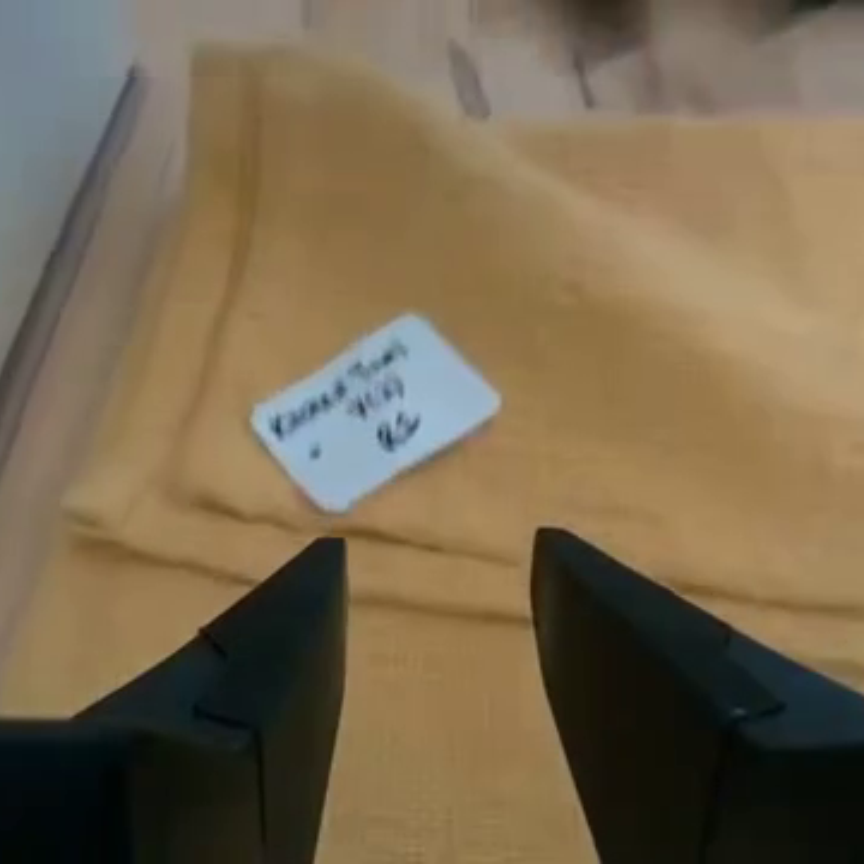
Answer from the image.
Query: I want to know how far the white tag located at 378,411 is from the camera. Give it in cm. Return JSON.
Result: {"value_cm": 18.2}
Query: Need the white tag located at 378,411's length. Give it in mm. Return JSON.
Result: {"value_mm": 52}
